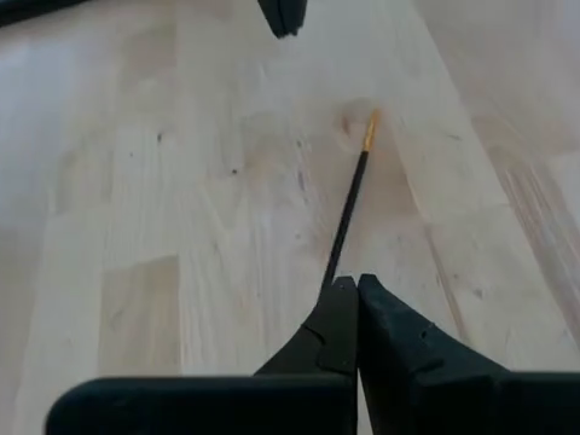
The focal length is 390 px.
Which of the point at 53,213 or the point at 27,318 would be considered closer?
the point at 27,318

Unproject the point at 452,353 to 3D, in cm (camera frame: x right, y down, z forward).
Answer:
(2.7, 2.2, 6.2)

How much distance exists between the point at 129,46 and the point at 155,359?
25.5 centimetres

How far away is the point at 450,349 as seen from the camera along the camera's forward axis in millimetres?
63

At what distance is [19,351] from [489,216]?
0.271 metres

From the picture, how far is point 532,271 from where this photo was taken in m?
0.179

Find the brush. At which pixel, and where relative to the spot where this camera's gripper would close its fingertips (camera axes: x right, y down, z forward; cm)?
(351, 201), offset (1.7, -2.9, 11.0)

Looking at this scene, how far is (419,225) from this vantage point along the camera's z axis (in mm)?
203

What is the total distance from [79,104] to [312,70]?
0.185m

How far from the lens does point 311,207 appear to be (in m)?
0.224

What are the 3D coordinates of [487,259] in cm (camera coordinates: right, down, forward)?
(9.8, 2.1, 18.7)

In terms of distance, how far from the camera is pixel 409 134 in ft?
0.750

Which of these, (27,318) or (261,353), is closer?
(261,353)

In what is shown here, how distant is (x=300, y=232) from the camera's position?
219 millimetres

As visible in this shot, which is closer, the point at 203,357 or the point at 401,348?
the point at 401,348

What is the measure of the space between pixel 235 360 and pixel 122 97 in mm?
219

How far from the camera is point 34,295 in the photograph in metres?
0.245

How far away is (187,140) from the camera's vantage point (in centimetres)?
26.9
